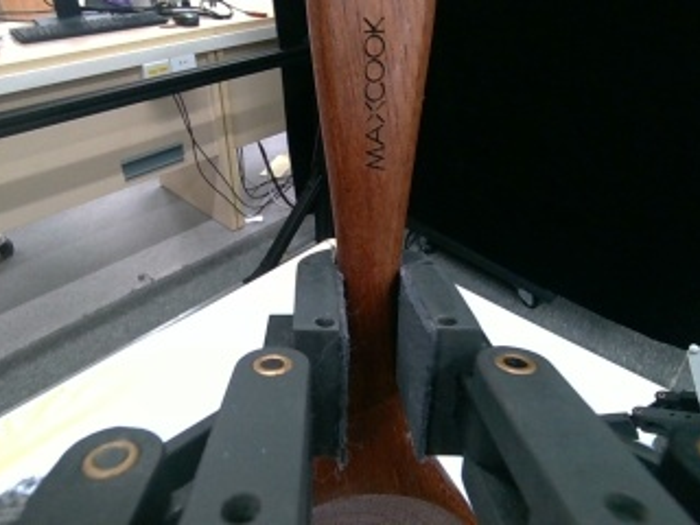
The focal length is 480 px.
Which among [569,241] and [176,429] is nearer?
[176,429]

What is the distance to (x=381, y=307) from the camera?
0.096 m

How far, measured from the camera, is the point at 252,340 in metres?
0.533

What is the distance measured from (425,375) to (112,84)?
1.385 metres

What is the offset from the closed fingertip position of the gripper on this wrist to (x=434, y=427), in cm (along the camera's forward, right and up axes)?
(-3.1, 1.3, -2.1)

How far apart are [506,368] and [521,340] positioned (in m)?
0.504

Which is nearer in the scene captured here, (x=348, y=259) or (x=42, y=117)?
(x=348, y=259)

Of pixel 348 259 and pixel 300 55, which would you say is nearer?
pixel 348 259

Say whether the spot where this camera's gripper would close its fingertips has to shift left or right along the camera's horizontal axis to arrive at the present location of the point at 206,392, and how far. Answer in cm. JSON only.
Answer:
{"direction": "left", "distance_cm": 14.6}

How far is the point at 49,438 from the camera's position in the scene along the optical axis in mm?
429

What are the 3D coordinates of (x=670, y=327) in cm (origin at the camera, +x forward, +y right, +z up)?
(122.2, 78.7, -15.9)

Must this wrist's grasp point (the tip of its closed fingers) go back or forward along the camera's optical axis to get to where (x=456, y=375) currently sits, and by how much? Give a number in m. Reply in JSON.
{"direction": "back", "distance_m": 0.035}

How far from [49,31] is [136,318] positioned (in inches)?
33.44

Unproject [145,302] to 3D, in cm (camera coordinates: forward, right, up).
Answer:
(147.1, -65.3, -13.0)

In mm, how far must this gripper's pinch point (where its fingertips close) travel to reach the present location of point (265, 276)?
542

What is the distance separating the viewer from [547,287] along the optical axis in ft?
4.604

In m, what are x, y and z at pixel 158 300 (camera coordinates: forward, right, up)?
(1.487, -0.617, -0.124)

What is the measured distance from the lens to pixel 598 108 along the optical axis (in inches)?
41.88

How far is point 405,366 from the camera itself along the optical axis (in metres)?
0.091

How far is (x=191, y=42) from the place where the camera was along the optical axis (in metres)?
1.318

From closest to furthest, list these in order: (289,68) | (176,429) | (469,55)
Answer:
(176,429) < (469,55) < (289,68)

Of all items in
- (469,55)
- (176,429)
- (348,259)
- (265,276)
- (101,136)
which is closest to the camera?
(348,259)

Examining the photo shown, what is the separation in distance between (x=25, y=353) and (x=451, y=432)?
60.65 inches

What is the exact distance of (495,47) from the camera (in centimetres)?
114.3

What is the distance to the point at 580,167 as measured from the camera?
45.66 inches

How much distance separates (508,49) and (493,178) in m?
0.339

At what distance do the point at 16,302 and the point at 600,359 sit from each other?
1.618 metres
